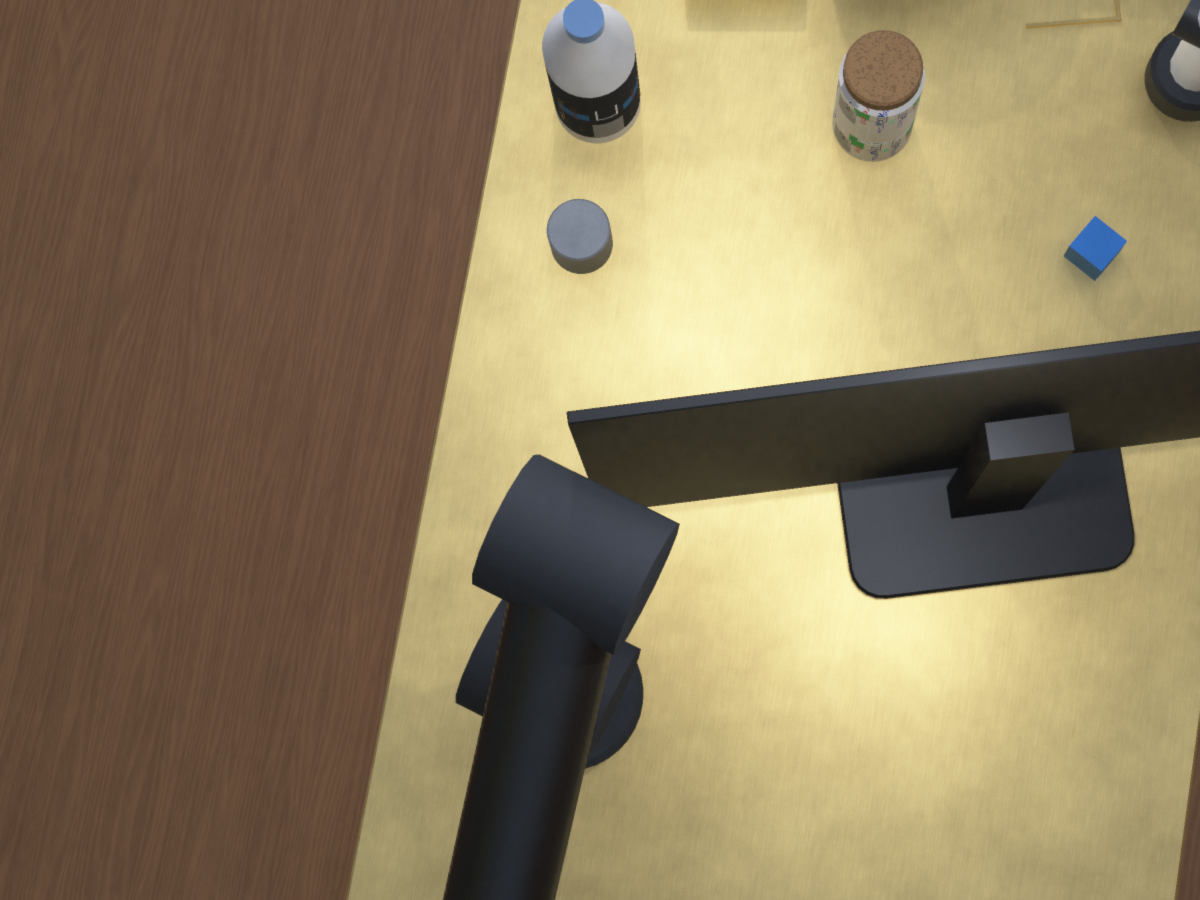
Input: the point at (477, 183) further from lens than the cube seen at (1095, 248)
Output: Yes.
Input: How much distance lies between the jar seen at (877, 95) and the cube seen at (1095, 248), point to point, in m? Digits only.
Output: 0.22
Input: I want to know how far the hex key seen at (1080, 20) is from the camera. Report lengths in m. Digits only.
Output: 1.83
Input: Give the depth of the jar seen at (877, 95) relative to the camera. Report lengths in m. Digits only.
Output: 1.69
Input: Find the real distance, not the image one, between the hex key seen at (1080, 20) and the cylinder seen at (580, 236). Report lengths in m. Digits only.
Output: 0.44
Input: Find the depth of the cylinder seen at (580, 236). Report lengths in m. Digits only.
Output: 1.78
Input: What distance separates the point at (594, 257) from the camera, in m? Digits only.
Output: 1.78
